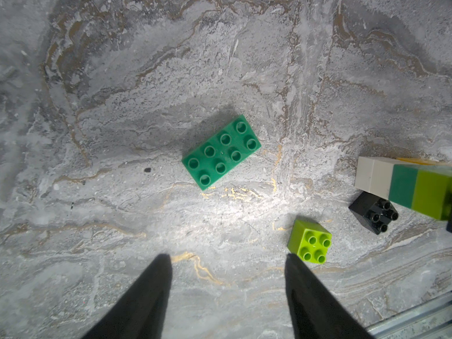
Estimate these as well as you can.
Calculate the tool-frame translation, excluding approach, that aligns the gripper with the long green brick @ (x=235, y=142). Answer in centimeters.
It's 0.6 centimeters right and 2.4 centimeters up in the gripper's frame.
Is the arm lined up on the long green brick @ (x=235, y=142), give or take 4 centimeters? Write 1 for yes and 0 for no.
1
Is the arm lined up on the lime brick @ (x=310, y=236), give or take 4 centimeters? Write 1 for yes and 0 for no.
0
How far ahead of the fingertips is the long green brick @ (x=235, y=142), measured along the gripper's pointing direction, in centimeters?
9.0 centimeters.
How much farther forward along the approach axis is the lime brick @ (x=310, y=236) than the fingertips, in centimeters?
I'd say 7.2 centimeters.
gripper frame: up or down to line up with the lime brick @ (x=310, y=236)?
In the end effector's frame, pointing straight at the lime brick @ (x=310, y=236) requires the gripper to move down.
